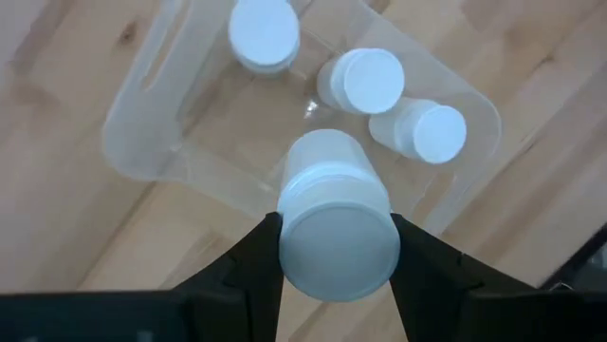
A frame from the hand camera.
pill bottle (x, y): (334, 223)
